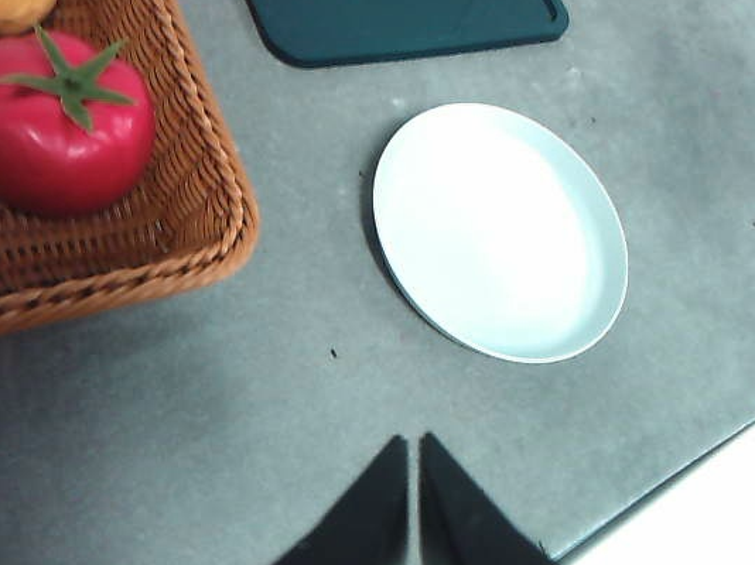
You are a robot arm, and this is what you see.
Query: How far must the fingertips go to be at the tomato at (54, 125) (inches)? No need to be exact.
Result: about 9 in
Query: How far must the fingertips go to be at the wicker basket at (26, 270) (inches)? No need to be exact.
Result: about 10 in
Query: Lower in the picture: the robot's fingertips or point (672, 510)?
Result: point (672, 510)
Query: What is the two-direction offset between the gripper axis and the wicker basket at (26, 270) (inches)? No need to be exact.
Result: left: 7 in, down: 1 in
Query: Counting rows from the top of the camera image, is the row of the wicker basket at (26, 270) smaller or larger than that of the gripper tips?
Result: smaller
